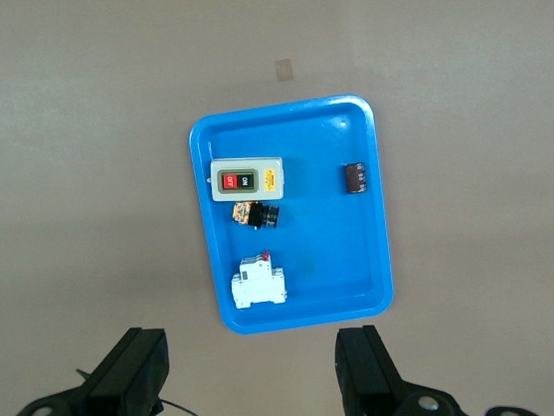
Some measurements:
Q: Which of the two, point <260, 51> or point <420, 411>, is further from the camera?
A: Point <260, 51>
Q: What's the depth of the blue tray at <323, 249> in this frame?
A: 0.604 metres
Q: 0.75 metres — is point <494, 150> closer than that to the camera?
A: Yes
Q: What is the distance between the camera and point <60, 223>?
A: 0.598 metres
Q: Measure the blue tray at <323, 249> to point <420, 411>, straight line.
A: 0.475 metres
